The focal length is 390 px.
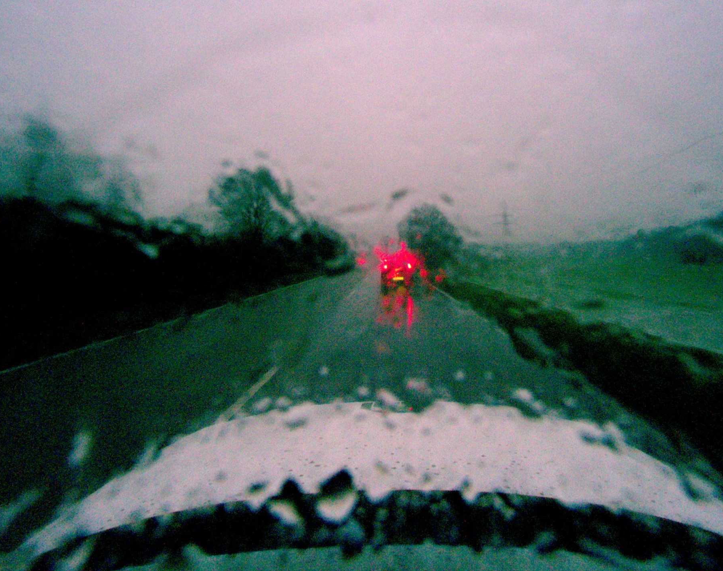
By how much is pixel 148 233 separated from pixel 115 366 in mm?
14209

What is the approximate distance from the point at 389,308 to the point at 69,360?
13.2m

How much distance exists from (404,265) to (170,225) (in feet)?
42.1

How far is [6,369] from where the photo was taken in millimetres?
5981

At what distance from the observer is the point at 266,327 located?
8750mm

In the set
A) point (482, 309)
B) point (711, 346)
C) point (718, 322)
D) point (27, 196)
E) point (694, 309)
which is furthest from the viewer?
point (694, 309)

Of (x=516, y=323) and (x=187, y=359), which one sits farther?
(x=516, y=323)

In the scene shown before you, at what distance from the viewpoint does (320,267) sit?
132 ft

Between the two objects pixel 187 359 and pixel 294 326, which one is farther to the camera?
pixel 294 326

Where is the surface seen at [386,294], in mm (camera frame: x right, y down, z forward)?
(1251, 385, 18308)

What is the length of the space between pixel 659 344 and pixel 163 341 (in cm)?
1965

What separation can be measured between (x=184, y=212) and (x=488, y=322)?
28.8m

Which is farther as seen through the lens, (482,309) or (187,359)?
(482,309)

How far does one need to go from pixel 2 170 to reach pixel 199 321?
9048mm

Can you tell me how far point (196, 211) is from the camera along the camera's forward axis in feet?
103

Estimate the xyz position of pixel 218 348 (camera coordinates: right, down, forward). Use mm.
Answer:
(-2444, 1045, 7007)

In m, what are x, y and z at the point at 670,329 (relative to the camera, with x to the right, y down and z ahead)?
(17.19, 2.44, 20.68)

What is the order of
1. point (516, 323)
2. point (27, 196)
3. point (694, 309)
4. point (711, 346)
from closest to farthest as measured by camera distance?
point (516, 323) < point (27, 196) < point (711, 346) < point (694, 309)

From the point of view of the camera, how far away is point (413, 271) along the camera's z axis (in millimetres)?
18189

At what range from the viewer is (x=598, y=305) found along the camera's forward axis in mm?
30568

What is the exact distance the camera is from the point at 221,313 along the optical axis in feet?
37.9

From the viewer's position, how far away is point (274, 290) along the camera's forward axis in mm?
18930

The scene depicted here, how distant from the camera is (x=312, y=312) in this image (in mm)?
11283
